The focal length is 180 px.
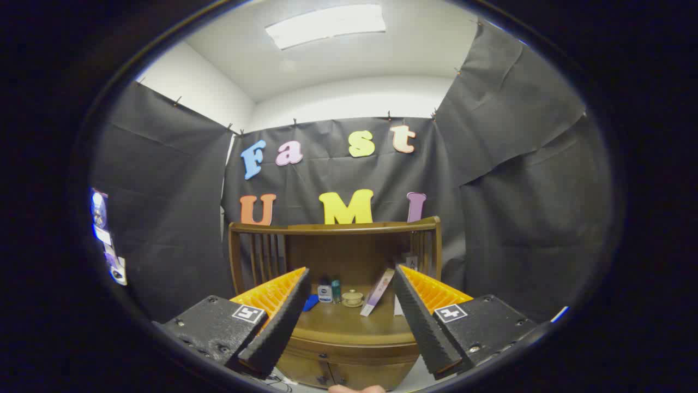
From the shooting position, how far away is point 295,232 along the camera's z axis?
0.38 metres

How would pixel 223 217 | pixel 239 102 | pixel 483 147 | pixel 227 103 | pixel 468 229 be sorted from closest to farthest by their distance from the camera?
pixel 483 147 < pixel 468 229 < pixel 223 217 < pixel 227 103 < pixel 239 102

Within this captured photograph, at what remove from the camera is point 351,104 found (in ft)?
5.36

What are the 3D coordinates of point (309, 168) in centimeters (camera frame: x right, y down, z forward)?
(-30.6, -23.6, 116.8)

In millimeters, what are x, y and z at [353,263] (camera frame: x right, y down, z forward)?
(-1, 304, 678)

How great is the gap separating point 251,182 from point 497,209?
156.7 cm

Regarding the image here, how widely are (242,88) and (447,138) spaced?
275.7 centimetres

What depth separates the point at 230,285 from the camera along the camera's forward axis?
916 mm

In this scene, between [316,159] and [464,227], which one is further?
[316,159]

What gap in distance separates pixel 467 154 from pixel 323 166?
0.93m

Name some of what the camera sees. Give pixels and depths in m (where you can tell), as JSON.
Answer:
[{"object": "small white bottle", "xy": [325, 292], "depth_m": 0.635}, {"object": "small cream lidded jar", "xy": [353, 298], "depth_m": 0.578}, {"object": "leaning pale box", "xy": [377, 292], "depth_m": 0.494}, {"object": "brown wooden cabinet", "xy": [349, 349]}]

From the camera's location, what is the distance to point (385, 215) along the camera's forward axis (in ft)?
3.48

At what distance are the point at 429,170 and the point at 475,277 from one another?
0.84 meters

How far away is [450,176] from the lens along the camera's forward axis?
3.441 feet

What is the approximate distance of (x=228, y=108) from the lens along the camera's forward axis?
5.013ft

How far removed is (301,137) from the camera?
1.26m

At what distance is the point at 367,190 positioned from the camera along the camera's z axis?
3.600 feet

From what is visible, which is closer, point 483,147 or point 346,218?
point 483,147
